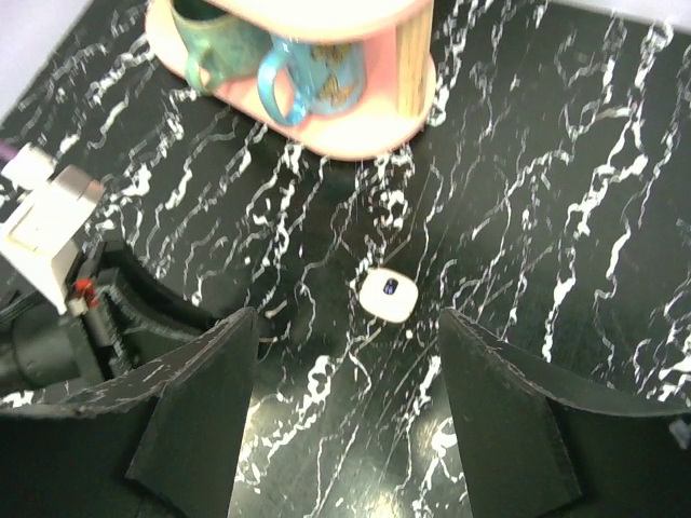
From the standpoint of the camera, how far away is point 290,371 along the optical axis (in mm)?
419

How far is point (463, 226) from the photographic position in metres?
0.440

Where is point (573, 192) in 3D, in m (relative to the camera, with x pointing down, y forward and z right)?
(-0.074, 0.437, 0.233)

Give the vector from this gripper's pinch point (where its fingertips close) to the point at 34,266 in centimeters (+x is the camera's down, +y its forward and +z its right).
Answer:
(-1.8, 7.4, -16.6)

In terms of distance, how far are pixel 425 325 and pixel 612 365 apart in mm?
174

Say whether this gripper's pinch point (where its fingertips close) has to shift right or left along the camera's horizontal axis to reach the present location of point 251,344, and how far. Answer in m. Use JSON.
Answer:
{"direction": "left", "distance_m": 0.031}

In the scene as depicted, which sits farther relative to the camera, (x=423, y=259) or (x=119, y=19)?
(x=119, y=19)

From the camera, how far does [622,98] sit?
46.0 cm

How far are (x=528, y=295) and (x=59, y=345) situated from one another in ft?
1.265

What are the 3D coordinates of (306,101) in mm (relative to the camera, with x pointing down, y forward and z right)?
(-164, 427, -44)

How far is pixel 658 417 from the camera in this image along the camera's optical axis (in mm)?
42

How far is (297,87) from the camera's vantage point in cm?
40.9

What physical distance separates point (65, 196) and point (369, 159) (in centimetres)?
31.7

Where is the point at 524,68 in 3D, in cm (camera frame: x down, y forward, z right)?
(-22.6, 48.5, 20.2)

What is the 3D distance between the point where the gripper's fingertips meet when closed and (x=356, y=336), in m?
0.277

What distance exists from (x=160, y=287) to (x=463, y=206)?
30.4cm

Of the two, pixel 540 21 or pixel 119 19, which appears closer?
pixel 540 21

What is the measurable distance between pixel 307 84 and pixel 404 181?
0.143 m

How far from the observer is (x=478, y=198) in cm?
44.7

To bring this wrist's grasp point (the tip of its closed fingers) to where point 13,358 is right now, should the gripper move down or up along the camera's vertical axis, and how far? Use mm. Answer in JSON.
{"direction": "down", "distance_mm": 37}

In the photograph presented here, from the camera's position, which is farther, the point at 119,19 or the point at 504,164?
the point at 119,19

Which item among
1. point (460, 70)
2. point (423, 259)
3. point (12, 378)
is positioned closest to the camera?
point (12, 378)

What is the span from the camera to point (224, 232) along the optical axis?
0.471m

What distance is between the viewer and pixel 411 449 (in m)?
0.387

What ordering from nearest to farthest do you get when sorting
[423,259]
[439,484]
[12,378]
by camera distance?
[12,378] < [439,484] < [423,259]

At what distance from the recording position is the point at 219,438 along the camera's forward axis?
108 mm

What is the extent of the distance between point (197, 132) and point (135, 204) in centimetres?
11.4
